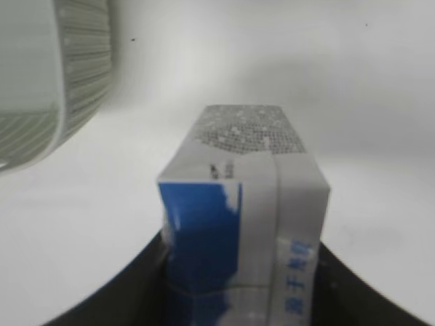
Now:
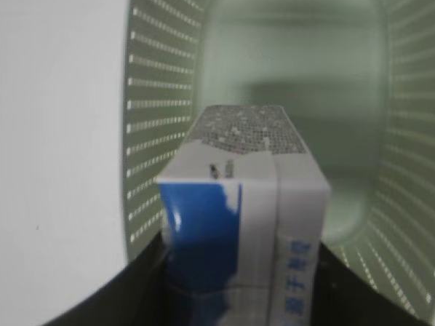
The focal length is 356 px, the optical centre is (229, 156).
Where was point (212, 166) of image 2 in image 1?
moved
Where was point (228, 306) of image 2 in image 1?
moved
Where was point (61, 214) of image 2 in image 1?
out of view
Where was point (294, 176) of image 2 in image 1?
moved
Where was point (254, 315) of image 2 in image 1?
moved
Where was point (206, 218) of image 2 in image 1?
moved
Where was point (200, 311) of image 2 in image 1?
moved
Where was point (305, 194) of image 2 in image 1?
moved
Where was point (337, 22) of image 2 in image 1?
out of view
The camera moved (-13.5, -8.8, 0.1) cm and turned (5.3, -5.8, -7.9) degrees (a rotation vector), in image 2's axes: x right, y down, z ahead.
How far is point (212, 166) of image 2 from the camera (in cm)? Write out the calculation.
Same point in image 1: it moved, so can't triangulate
Depth ≈ 8.5 cm
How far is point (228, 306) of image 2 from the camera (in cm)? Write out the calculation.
Same point in image 1: it moved, so can't triangulate
Depth ≈ 8.5 cm
